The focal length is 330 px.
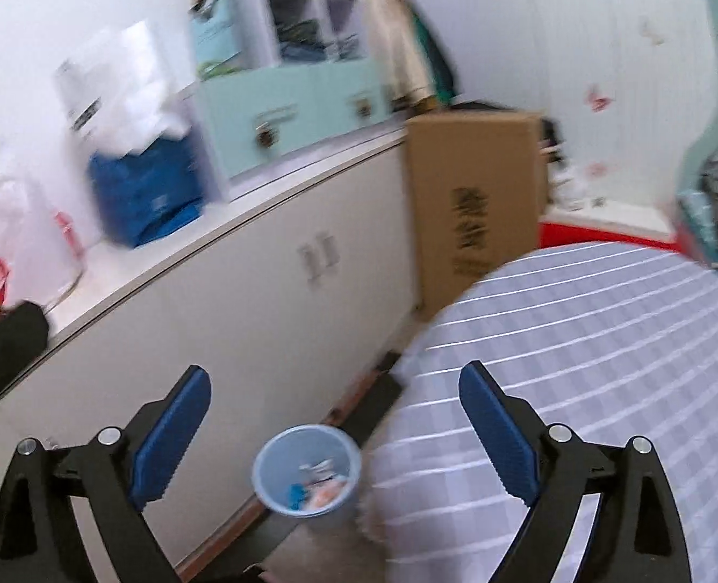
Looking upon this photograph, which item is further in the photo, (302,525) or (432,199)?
(432,199)

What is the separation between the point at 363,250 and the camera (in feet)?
3.255

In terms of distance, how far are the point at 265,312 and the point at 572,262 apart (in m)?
0.607

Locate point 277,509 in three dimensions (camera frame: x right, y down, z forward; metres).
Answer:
(-0.166, 0.472, 0.588)

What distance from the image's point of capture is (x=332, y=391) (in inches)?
39.83

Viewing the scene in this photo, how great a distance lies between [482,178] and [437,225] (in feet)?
0.834

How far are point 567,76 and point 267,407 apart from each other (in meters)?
1.770

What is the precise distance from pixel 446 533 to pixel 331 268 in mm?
748

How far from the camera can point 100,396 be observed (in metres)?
0.416

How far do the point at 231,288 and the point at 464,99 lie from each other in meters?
1.456

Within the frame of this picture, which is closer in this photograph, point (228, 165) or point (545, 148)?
point (228, 165)

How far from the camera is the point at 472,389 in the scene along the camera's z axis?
0.107 meters

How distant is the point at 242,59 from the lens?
666 millimetres

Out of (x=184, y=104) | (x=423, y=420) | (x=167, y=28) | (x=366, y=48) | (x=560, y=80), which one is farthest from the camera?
(x=560, y=80)

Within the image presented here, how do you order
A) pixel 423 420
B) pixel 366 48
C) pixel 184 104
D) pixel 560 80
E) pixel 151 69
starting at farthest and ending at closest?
pixel 560 80, pixel 366 48, pixel 184 104, pixel 151 69, pixel 423 420

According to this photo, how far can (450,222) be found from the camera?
1106mm

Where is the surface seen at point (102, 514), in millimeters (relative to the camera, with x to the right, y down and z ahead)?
(-49, 45, 39)

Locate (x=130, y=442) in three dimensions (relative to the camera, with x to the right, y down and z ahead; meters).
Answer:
(-0.056, 0.039, 0.062)

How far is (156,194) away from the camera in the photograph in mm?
576

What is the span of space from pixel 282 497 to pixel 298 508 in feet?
0.201

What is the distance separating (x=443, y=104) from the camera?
1.124m

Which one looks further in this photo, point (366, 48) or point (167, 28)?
point (366, 48)

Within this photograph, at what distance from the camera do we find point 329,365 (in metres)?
0.967
